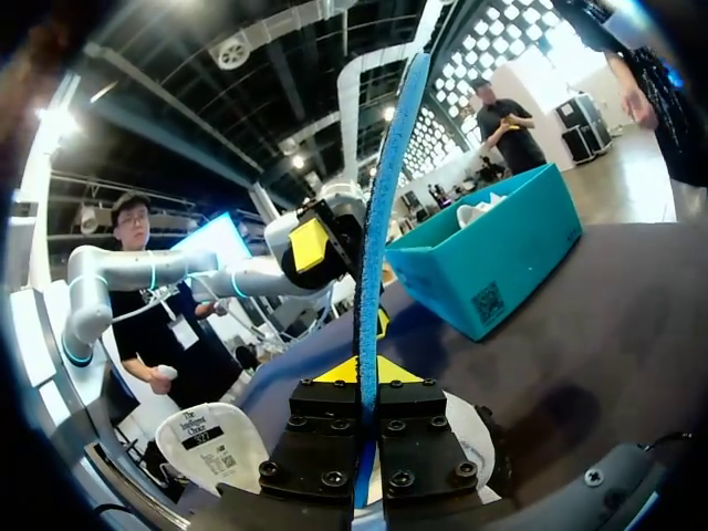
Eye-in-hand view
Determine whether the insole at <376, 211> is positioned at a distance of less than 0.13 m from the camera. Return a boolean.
True

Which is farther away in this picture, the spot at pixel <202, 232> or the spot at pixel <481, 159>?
The spot at pixel <481, 159>

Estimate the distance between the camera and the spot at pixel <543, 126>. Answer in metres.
~3.247 m

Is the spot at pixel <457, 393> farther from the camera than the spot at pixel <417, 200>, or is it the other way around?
The spot at pixel <417, 200>

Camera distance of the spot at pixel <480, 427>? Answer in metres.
~0.097 m

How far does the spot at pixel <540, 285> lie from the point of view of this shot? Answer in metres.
~0.278 m

